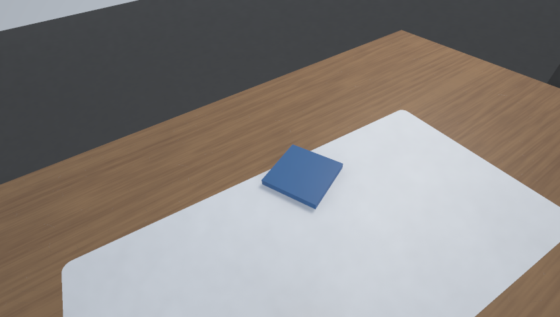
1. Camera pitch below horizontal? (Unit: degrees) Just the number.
45
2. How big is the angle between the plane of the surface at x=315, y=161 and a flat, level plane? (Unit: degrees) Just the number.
0
